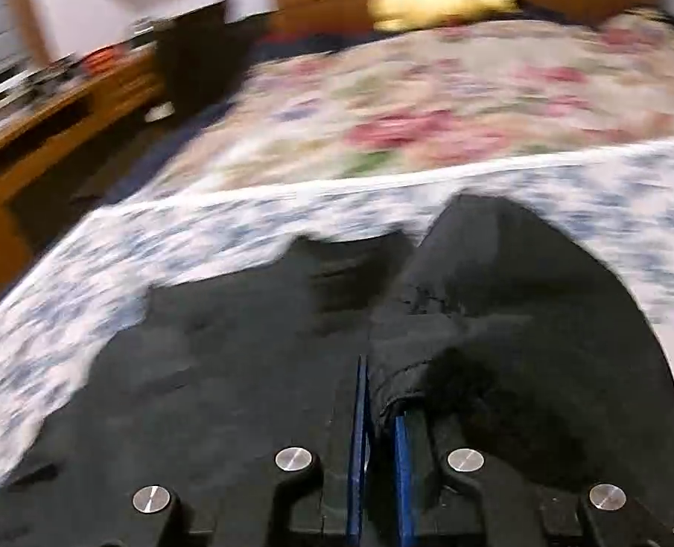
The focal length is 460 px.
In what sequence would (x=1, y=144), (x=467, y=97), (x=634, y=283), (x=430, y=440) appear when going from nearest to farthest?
(x=430, y=440), (x=634, y=283), (x=467, y=97), (x=1, y=144)

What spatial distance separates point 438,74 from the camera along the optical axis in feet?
3.623

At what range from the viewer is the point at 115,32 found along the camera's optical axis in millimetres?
2041

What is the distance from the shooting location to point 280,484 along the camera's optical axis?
7.6 cm

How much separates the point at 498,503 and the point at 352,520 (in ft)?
0.078

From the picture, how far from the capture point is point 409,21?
1442mm

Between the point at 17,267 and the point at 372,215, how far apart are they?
1354 millimetres

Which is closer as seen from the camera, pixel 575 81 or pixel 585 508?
pixel 585 508

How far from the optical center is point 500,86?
90.0 cm

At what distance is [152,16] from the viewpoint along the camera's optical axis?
2.088 meters

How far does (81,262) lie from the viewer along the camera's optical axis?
735 millimetres

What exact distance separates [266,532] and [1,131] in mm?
1764

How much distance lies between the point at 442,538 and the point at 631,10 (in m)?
1.652

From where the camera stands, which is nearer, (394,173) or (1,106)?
(394,173)

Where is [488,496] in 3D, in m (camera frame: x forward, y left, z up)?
(0.070, -0.024, -0.037)

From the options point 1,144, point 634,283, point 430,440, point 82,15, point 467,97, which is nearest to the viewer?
point 430,440

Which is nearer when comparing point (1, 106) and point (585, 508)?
point (585, 508)

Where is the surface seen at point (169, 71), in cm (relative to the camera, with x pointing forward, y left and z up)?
(138.6, 55.3, 64.1)

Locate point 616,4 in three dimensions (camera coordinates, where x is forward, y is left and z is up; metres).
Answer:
(1.248, -0.930, 0.925)

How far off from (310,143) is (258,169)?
119 mm

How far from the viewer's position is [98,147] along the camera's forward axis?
166.1cm

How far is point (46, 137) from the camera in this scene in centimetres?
142.6

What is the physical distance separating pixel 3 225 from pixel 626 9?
2.203 m
